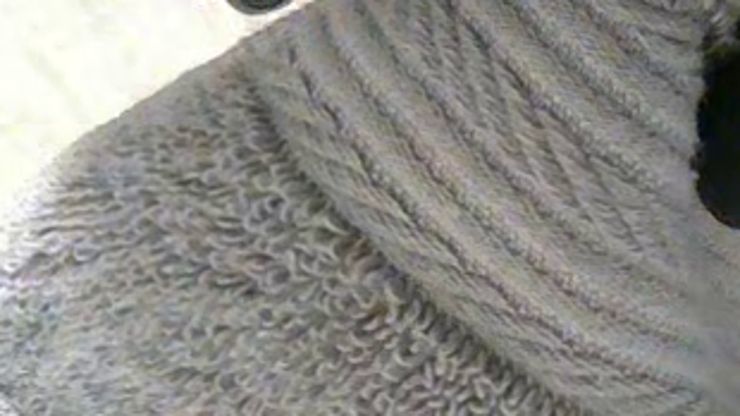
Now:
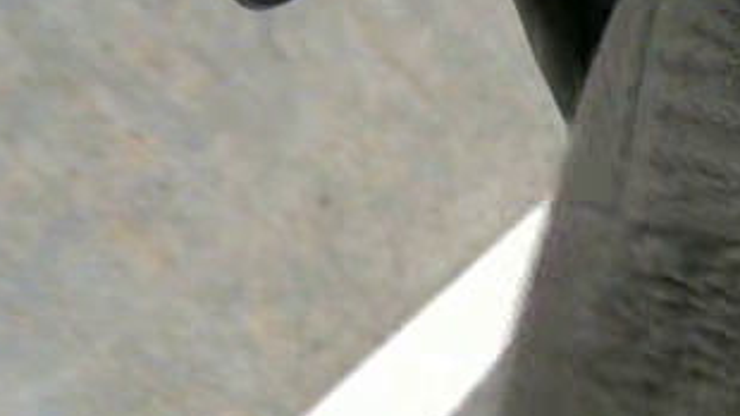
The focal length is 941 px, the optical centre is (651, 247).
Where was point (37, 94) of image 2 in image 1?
out of view
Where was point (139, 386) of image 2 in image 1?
out of view
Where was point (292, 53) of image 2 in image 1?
out of view
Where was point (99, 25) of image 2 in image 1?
out of view
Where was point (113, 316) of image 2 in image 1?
out of view
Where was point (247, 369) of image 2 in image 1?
out of view
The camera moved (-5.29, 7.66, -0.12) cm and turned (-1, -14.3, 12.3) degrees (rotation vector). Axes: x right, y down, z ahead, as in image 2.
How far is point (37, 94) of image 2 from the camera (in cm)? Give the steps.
In image 1: out of view, so can't triangulate
Depth ~ 54.9 cm
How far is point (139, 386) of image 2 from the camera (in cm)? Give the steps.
In image 1: out of view, so can't triangulate
Depth ~ 58.4 cm
